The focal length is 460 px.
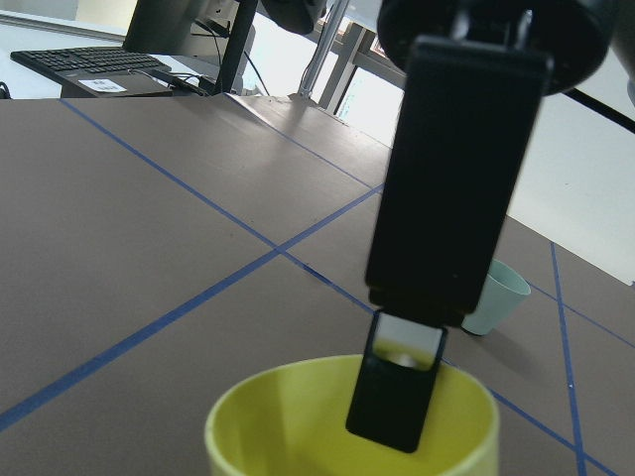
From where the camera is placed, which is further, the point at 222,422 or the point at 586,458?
the point at 586,458

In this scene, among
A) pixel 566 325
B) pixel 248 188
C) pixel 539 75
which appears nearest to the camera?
pixel 539 75

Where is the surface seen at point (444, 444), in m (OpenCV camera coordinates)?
(0.038, 0.062, 0.139)

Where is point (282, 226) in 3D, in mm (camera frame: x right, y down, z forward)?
(-48, -18, 629)

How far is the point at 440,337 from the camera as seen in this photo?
5.38 inches

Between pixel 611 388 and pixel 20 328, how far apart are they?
720 mm

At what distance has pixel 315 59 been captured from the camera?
1.234 m

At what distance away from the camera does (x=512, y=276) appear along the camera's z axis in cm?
60.8

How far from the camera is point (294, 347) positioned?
0.438m

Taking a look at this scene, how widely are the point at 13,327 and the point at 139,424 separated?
0.118 meters

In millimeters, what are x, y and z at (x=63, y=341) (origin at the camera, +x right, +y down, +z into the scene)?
(-186, 75, 336)

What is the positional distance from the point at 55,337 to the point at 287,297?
227 millimetres

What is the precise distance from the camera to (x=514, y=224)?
1.166 meters

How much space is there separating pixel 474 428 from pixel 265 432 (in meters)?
0.062

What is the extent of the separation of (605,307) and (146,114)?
3.084ft

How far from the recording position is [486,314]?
0.583 m

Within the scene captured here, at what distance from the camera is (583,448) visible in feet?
1.646

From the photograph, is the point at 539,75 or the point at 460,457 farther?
the point at 460,457

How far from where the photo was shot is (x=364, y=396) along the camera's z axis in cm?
14.1

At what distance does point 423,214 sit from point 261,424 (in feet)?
0.267

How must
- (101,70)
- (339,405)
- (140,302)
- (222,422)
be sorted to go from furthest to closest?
(101,70), (140,302), (339,405), (222,422)

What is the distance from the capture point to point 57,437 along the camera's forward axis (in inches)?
10.96

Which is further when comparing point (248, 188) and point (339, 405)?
point (248, 188)
